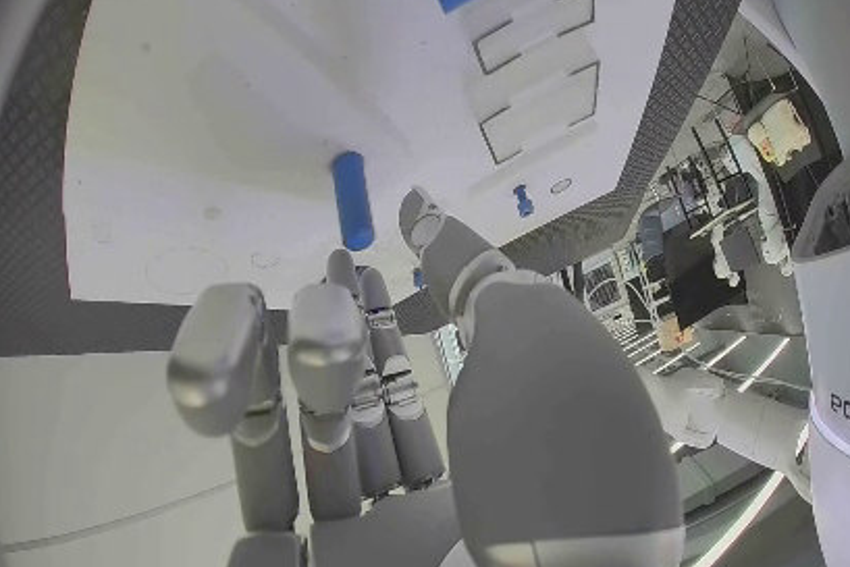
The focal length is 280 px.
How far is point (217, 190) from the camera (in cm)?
10.3
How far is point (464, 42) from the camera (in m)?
0.100
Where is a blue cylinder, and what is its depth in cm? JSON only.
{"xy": [348, 171], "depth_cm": 12.2}
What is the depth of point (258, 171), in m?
0.110
